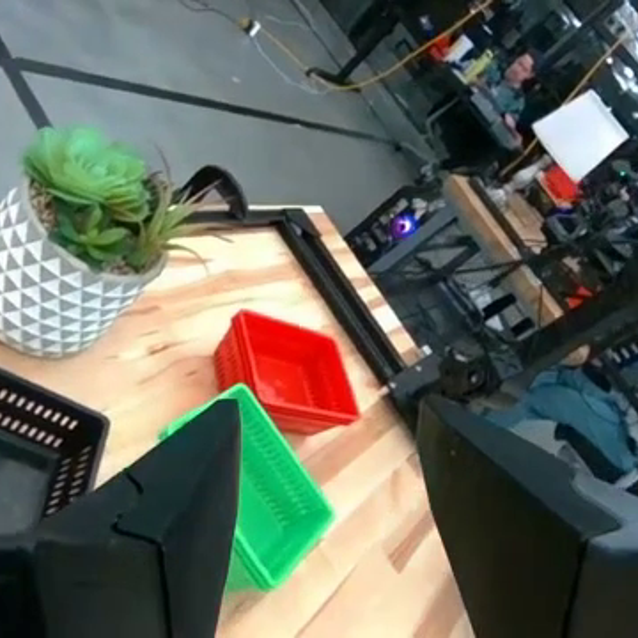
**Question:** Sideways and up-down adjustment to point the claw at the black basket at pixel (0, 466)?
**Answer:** Left 21.6 centimeters, then down 18.8 centimeters

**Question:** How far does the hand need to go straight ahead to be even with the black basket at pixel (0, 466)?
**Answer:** About 26.5 centimeters

